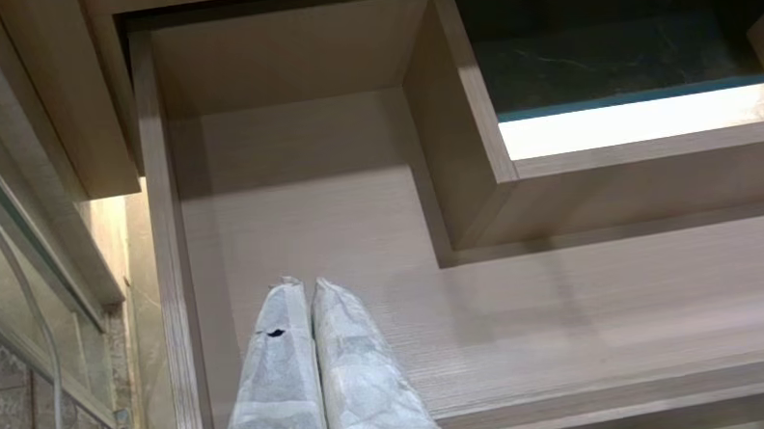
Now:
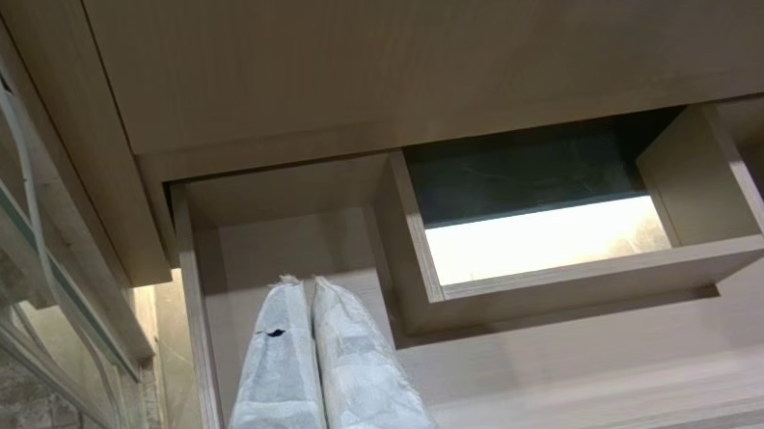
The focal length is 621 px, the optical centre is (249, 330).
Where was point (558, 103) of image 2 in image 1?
out of view
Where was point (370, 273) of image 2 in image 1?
[402, 171]
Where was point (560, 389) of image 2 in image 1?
[663, 323]
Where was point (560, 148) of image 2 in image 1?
[642, 24]
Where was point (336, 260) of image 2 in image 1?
[357, 157]
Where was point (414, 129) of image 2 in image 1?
out of view
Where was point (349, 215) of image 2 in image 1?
[373, 102]
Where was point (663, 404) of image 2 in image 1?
out of view
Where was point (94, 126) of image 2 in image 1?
out of view
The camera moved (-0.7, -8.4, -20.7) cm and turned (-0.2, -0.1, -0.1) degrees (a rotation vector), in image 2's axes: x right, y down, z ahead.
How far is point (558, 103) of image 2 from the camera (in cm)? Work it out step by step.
Same point in image 1: out of view, so can't triangulate
Estimated depth ≈ 65.9 cm
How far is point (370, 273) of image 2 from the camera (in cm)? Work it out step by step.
Same point in image 1: (402, 171)
Lens distortion: small
With the camera's turn undone = (402, 171) rotated by (0.2, 0.1, 0.1) degrees = (404, 169)
Parallax in y = 169 − 273 = -104 px
Pixels from centre = 169 − 330 = -161 px
Depth = (focal length × move down − pixels from centre × move ahead) ÷ parallax = (621 × (-8.4) − (-161) × (-20.7)) ÷ (-104) = (-5216.4 − 3332.7) ÷ (-104) = -8549.1 ÷ (-104) = 82.2 cm
